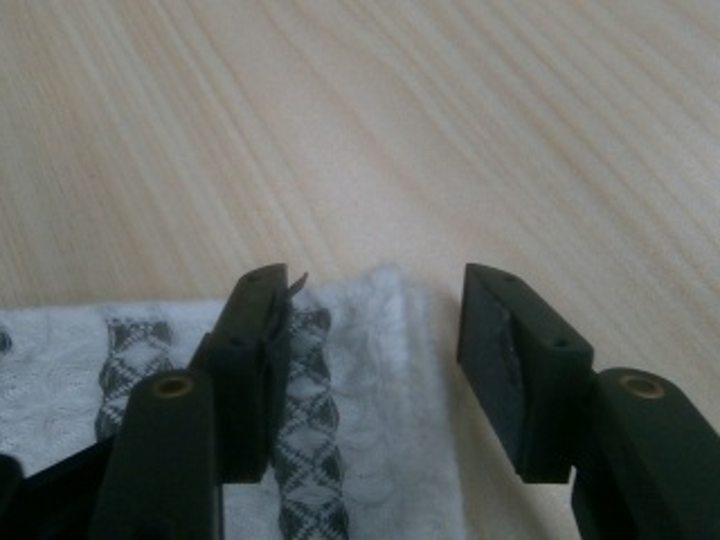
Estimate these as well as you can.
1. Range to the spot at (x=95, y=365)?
0.103 meters.
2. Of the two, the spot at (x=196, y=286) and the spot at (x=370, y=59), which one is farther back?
The spot at (x=370, y=59).
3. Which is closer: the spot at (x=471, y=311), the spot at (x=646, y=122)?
The spot at (x=471, y=311).
